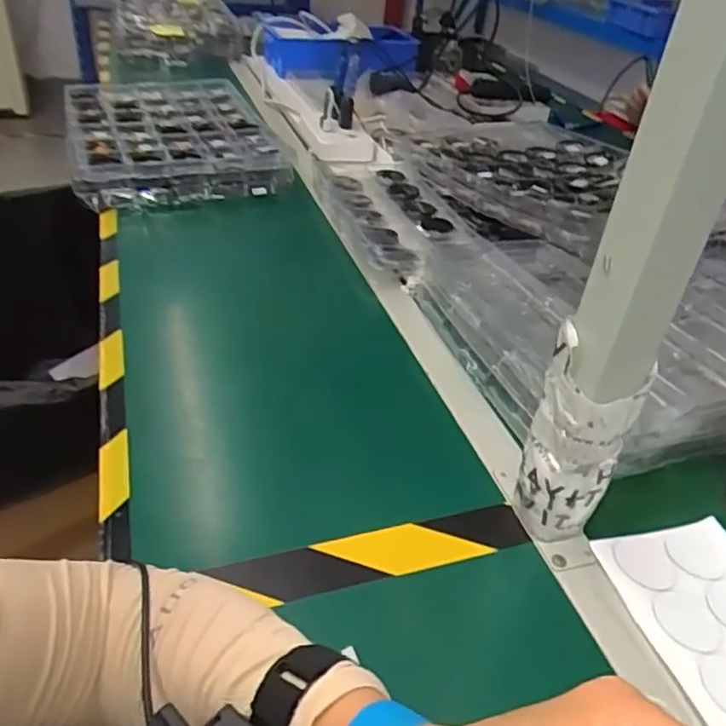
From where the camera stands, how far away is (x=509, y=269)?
682 mm

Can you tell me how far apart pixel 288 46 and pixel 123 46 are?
1.359ft

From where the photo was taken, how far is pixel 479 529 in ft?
1.551

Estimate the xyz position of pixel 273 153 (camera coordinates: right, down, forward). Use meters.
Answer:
(-0.129, -0.303, 0.917)

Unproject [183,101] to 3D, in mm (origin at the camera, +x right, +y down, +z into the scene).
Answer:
(-312, -454, 1101)

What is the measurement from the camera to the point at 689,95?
291 mm

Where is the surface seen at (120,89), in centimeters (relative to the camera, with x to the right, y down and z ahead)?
(-42.9, -48.3, 112.1)

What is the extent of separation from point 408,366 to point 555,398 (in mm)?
267

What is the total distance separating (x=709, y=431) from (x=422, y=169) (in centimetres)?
58.1

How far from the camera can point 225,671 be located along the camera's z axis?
0.267 metres

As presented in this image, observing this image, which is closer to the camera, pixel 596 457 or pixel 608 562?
pixel 596 457

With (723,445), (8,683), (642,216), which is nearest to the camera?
(8,683)

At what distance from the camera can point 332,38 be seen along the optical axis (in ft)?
4.441

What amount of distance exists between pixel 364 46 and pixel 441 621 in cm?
120.0

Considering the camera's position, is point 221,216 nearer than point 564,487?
No

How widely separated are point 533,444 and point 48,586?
1.010 ft

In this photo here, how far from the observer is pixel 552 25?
2.144 metres

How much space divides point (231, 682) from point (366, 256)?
1.804ft

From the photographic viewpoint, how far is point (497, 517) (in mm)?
484

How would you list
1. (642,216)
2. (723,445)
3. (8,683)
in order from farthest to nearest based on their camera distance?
1. (723,445)
2. (642,216)
3. (8,683)

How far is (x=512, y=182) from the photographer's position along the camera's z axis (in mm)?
868

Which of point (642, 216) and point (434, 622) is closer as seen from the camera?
point (642, 216)

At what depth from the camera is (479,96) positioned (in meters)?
1.343
